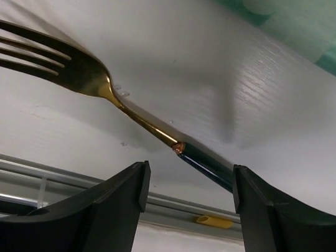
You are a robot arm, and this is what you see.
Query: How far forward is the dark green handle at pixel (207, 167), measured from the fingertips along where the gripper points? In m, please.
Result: 0.009 m.
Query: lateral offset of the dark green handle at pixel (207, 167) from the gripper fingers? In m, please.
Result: 0.011 m right.
